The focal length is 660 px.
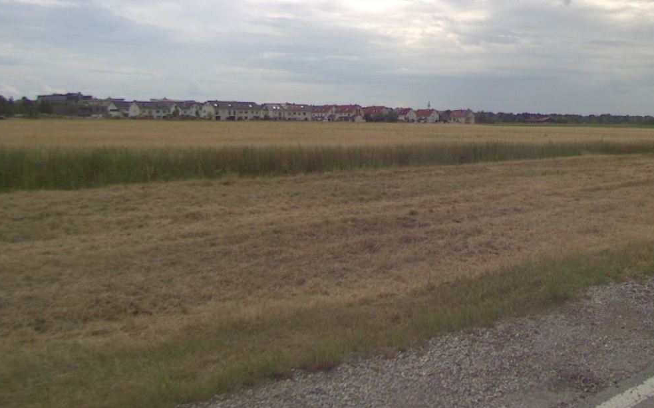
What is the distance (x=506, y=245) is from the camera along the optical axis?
28.8 ft

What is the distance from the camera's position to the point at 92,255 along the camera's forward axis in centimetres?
854

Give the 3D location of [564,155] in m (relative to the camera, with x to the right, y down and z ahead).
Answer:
(11.87, -2.30, 31.76)

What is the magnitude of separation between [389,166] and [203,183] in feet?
25.7

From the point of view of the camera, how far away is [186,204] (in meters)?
13.5

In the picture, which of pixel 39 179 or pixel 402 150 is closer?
pixel 39 179

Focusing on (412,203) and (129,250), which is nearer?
(129,250)

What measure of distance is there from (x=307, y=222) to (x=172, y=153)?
9396 millimetres

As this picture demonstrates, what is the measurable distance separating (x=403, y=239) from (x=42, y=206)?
6811 millimetres

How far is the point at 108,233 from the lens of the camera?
10.5 meters

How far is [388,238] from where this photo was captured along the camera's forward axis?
905 centimetres

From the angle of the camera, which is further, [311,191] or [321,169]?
[321,169]

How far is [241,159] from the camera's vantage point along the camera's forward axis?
21236 mm

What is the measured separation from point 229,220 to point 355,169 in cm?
977

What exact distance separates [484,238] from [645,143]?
4040cm

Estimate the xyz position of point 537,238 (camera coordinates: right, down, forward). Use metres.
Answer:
(3.05, 0.50, 9.31)

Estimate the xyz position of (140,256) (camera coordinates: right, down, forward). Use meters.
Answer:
(-2.20, 0.58, 8.49)

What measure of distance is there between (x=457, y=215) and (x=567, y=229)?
2.14 meters

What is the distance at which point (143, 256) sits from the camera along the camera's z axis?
8632 mm

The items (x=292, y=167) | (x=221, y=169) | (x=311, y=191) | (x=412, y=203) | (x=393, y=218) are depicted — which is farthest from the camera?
(x=292, y=167)

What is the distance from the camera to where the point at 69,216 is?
38.5 ft

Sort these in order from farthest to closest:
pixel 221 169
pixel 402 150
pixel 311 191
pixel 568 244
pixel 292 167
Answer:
pixel 402 150, pixel 292 167, pixel 221 169, pixel 311 191, pixel 568 244

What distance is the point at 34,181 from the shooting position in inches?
646
